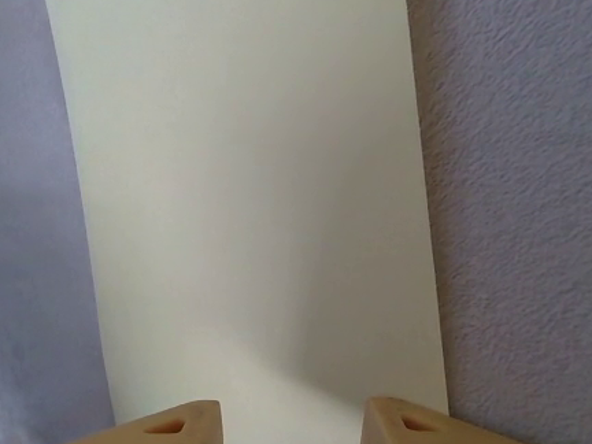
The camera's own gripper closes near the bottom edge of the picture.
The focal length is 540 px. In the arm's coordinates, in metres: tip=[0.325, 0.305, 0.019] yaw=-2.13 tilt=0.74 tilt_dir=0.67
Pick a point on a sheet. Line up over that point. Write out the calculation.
Sheet: pixel (241, 150)
Going straight down, the gripper lands at: (325, 403)
Offset right in the image ~ -0.019 m
Offset up in the image ~ 0.046 m
Image right, in the arm's axes = (cos(yaw), sin(yaw)) = (cos(-2.13), sin(-2.13)) = (-0.531, -0.848)
Image up, in the arm's axes = (-sin(yaw), cos(yaw)) = (0.848, -0.531)
Move = offset right * image right + offset up * image up = -0.019 * (-0.531, -0.848) + 0.046 * (0.848, -0.531) = (0.049, -0.008) m
New position = tip + move = (0.325, 0.305) + (0.049, -0.008) = (0.374, 0.297) m
Distance to move = sqrt(0.049**2 + (-0.008)**2) = 0.050 m
Lined up before the move (within 0.02 m)? 0.050 >= 0.02, so no
